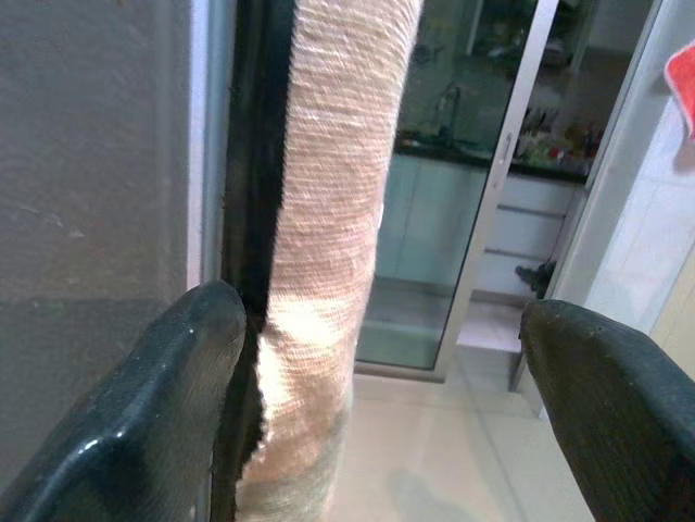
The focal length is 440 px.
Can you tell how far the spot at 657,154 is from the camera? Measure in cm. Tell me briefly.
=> The estimated depth of the spot at 657,154 from the camera is 108.3 cm.
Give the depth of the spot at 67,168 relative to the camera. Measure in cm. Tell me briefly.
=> The spot at 67,168 lies at roughly 9.9 cm from the camera.
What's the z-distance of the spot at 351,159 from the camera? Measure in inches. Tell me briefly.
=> From the viewpoint of this photo, the spot at 351,159 is 4.1 in away.
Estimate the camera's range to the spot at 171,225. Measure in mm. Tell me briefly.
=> From where the picture was taken, the spot at 171,225 is about 107 mm away.
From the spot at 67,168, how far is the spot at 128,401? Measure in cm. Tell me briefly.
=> distance from the spot at 67,168 to the spot at 128,401 is roughly 6.4 cm
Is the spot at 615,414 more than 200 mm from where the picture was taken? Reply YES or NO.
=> NO.
